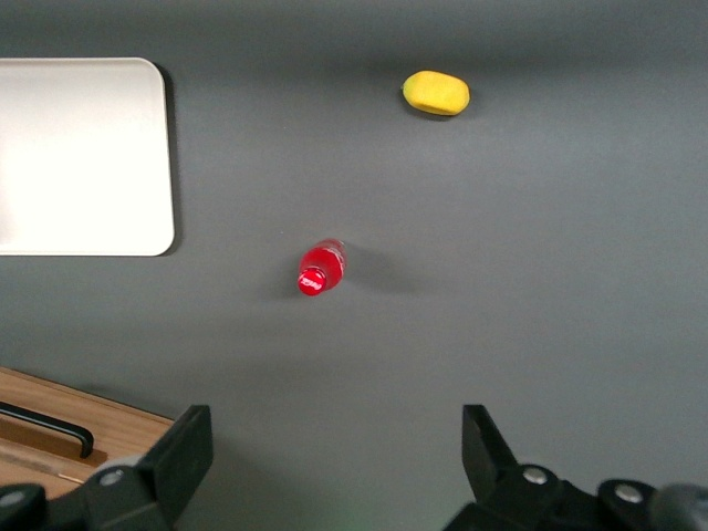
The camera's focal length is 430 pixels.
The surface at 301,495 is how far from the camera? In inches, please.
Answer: 26.5 in
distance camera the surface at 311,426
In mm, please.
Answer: 653 mm
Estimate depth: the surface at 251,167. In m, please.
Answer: 0.589 m
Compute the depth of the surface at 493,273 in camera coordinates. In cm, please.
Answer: 61.2 cm
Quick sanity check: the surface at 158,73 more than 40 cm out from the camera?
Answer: Yes
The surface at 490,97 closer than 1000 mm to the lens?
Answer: Yes
